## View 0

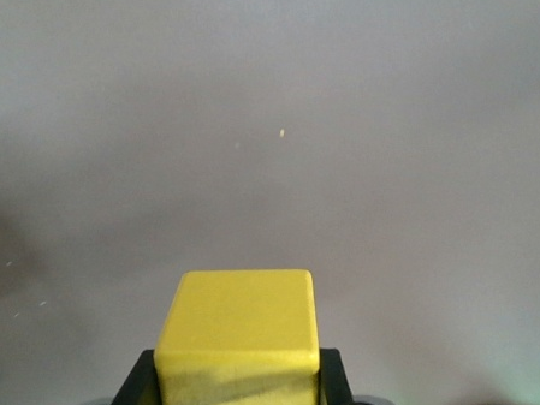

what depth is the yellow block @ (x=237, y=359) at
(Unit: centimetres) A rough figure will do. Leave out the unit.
14
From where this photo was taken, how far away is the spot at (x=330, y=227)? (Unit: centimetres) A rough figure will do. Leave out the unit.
50
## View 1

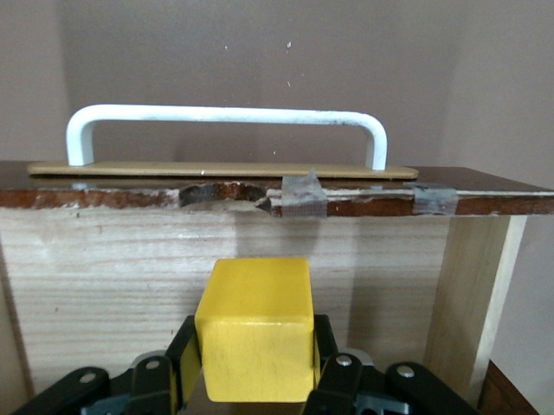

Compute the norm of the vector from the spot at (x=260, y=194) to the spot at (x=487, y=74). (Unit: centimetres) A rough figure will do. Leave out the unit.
29
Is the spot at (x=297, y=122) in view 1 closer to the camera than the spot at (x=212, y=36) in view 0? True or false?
true
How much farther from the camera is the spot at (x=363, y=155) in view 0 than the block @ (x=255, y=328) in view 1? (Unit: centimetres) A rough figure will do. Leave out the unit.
34
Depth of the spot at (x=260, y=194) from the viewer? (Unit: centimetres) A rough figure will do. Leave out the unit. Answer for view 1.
16
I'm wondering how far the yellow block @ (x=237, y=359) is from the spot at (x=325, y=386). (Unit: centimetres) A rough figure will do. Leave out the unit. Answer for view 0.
3
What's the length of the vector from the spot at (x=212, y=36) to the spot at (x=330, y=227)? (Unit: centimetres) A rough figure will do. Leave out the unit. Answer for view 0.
23
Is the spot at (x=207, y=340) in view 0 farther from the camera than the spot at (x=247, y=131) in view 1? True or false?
false
